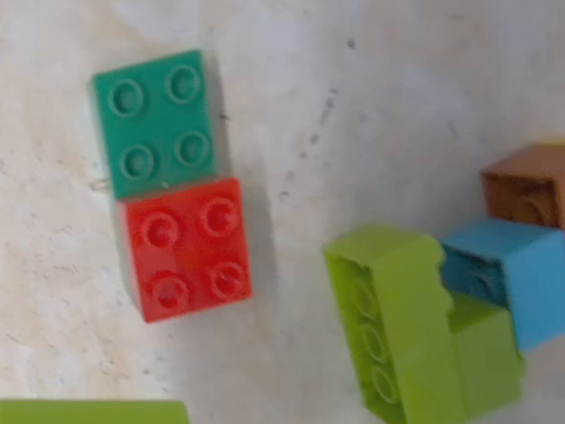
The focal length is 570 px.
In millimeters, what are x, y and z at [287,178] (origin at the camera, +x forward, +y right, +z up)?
(204, 0, 9)

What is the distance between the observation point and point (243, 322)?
0.670ft

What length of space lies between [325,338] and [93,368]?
0.085 m

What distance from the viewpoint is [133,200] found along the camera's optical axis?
0.496 feet

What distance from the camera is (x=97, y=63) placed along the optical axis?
177 millimetres

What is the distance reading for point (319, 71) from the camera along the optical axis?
0.203 meters

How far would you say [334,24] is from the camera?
20.3 cm

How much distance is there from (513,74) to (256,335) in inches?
4.39

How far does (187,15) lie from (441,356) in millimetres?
125

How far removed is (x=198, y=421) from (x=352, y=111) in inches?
4.35

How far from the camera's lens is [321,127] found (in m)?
0.206

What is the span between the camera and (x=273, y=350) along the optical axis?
0.210 meters

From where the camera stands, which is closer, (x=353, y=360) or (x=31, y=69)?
(x=31, y=69)

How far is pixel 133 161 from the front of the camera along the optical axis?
0.538 feet

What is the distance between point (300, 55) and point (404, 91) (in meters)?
0.036

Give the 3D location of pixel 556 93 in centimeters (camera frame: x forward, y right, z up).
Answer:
(23.5, 8.2, 3.1)

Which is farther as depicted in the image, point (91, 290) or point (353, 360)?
point (353, 360)

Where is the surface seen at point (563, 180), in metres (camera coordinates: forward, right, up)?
(0.205, 0.076, 0.005)

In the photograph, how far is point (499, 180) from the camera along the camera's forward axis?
22.5 cm

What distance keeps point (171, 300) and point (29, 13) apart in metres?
0.089
